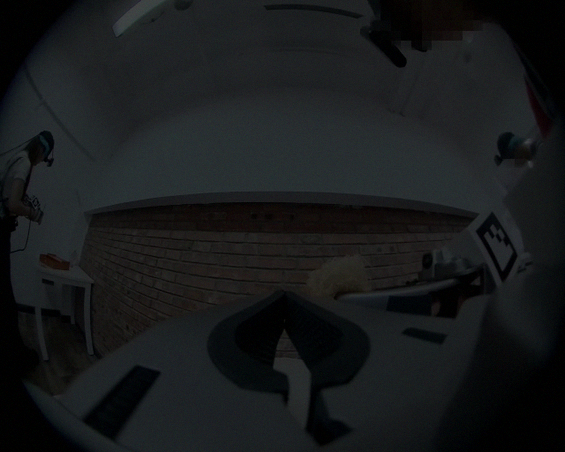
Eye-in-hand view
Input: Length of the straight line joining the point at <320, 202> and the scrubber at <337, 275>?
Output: 22.5 inches
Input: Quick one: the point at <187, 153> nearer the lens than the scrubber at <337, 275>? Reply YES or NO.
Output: NO
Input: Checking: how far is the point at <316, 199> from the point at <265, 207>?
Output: 10.5 inches
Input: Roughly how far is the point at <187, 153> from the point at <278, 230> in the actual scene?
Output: 31.7 inches
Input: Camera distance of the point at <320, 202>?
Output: 25.0 inches
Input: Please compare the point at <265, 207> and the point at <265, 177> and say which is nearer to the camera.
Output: The point at <265, 177>
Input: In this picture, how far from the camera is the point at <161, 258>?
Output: 23.5 inches
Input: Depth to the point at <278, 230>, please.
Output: 25.3 inches
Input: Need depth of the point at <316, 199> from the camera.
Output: 23.9 inches
